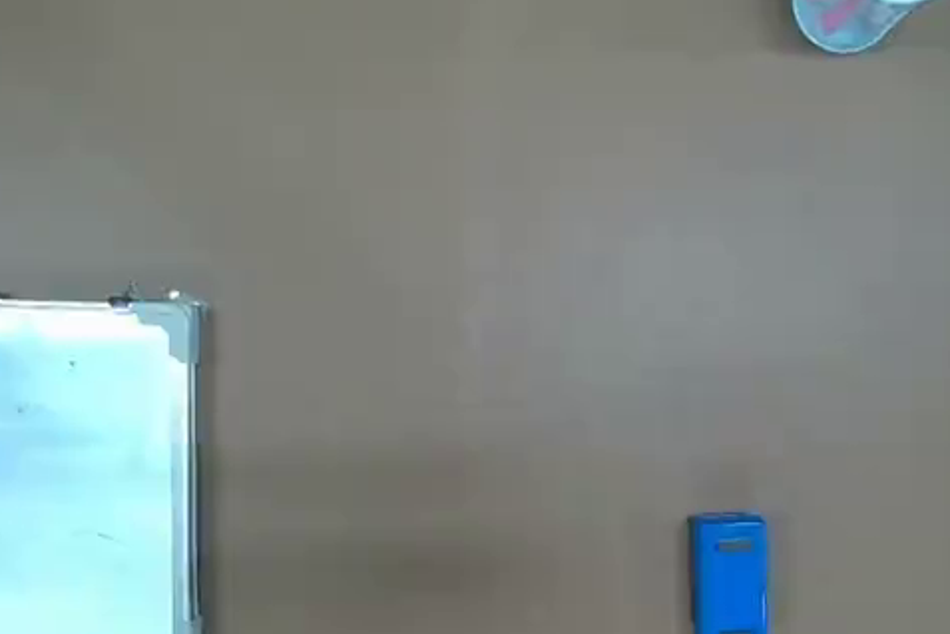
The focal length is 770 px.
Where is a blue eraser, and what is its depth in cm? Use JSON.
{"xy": [725, 541], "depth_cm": 59.0}
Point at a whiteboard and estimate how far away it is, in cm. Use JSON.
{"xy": [56, 403], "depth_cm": 59.9}
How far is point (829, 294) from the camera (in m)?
0.609
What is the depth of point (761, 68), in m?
0.596
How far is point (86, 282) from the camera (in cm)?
60.2
